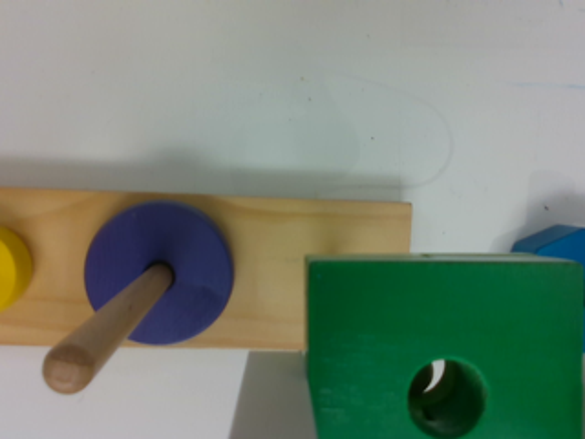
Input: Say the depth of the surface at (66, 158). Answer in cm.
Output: 32.4 centimeters
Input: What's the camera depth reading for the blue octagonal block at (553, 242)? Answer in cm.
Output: 32.0 centimeters
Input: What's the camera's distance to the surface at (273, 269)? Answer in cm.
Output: 31.4 centimeters
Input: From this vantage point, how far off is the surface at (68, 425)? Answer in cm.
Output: 33.3 centimeters
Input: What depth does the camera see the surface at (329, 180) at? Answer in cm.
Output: 33.3 centimeters
